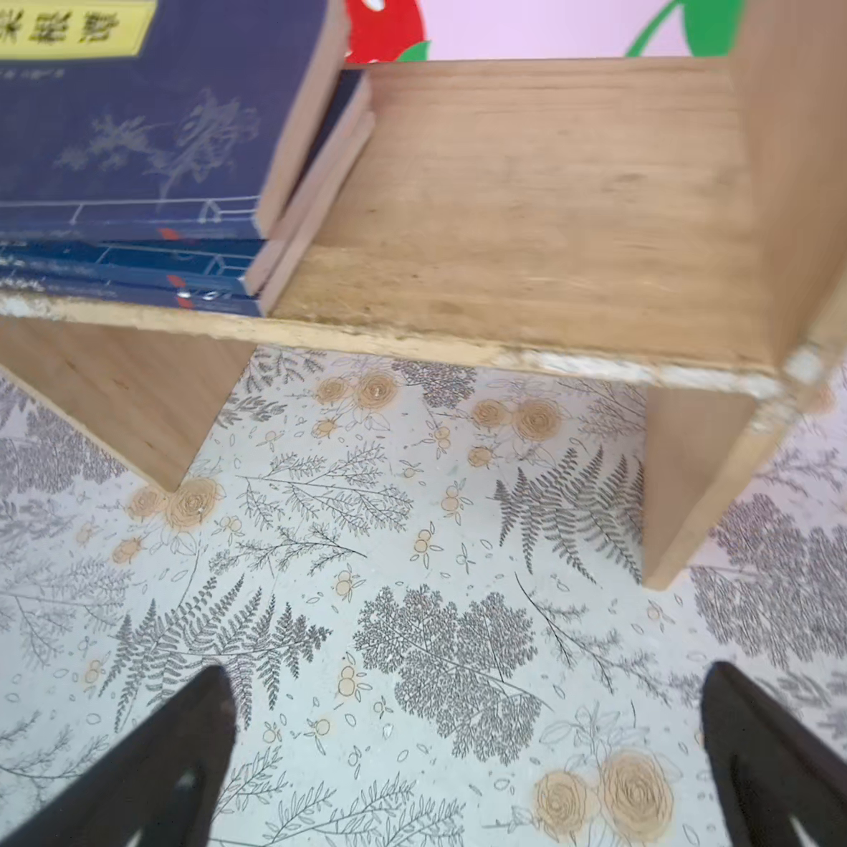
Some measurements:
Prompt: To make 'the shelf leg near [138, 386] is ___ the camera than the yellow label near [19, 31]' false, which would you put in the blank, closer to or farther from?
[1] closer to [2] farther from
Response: 1

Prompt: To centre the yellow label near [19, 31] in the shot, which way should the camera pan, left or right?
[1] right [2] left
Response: 2

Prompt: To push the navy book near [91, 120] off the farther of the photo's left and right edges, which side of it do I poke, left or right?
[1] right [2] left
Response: 2

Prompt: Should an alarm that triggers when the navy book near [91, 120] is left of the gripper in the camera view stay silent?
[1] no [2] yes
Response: 1

